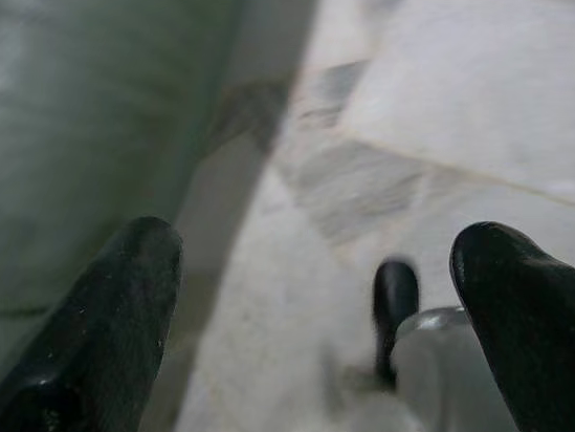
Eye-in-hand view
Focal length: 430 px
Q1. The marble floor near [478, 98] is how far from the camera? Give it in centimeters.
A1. Roughly 67.1 cm.

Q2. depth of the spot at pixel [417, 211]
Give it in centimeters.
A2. Its depth is about 68.1 cm.

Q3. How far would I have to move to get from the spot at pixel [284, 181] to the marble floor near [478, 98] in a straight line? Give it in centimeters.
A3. Looks like 33.5 cm.

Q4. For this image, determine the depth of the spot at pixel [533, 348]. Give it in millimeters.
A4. It's about 72 mm away.

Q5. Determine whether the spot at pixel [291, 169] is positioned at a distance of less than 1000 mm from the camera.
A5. yes

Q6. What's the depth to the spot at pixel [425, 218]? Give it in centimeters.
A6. Close to 67.8 cm.

